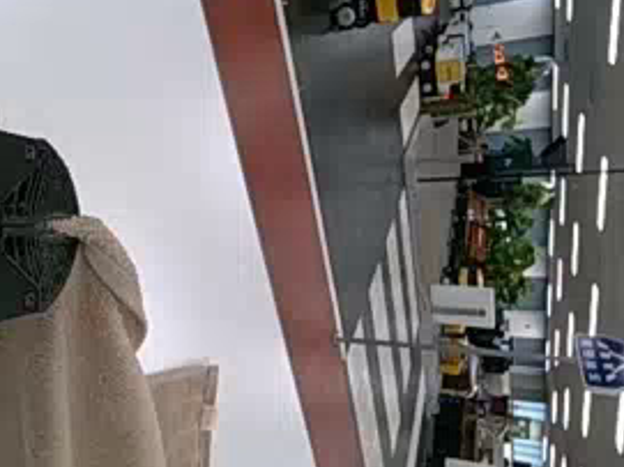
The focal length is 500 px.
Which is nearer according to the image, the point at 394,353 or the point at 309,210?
the point at 309,210

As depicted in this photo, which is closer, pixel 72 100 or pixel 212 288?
pixel 72 100

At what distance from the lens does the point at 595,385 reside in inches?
119.23

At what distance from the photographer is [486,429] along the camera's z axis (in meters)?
10.161

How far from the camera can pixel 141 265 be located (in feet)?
1.509

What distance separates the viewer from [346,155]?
424.2 cm

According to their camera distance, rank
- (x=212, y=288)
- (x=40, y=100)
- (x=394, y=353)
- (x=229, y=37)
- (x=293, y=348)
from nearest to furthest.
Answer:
1. (x=40, y=100)
2. (x=212, y=288)
3. (x=229, y=37)
4. (x=293, y=348)
5. (x=394, y=353)

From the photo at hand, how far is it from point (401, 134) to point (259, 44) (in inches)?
178.75

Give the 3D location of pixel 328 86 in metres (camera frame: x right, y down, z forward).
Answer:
(0.112, -1.116, 3.805)

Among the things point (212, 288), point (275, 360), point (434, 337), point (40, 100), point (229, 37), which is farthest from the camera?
point (434, 337)

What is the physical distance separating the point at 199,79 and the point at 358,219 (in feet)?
13.368

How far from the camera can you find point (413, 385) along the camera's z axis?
7.283 m

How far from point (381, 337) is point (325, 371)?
1833 millimetres

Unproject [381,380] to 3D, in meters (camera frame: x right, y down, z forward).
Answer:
(0.698, 1.533, 5.339)

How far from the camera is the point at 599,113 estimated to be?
8853 millimetres

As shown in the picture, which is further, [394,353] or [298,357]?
[394,353]

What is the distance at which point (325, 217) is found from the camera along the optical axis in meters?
3.699

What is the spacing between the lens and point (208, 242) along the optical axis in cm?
56.8

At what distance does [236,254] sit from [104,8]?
324mm

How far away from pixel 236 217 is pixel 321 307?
295.6cm

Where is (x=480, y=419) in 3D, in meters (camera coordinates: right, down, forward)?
(3.176, 3.579, 10.068)

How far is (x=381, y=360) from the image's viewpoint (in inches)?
210.61

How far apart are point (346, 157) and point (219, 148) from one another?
3.711 meters
